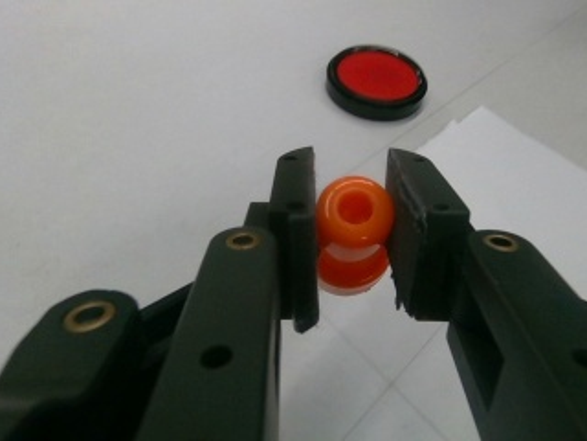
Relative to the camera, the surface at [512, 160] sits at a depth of 24.0cm.
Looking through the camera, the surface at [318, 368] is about 16.2cm away.
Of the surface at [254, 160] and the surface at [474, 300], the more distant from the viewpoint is the surface at [254, 160].
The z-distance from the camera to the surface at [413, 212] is 8.8cm.
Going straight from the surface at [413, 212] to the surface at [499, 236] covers 1.9cm.
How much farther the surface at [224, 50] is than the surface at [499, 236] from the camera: 21.3cm.
